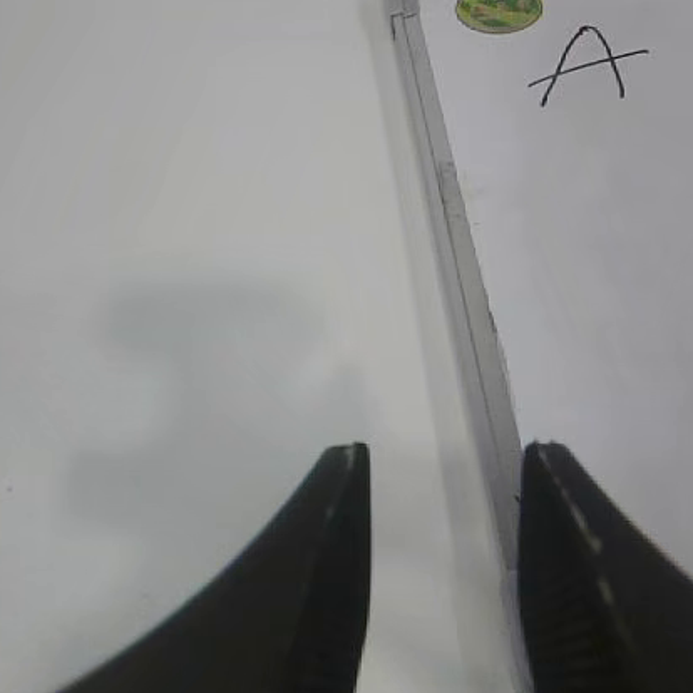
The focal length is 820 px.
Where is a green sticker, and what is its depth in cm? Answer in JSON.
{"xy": [494, 9], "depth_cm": 55.3}
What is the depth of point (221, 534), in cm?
33.6
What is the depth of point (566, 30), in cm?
53.7
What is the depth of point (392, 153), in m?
0.479
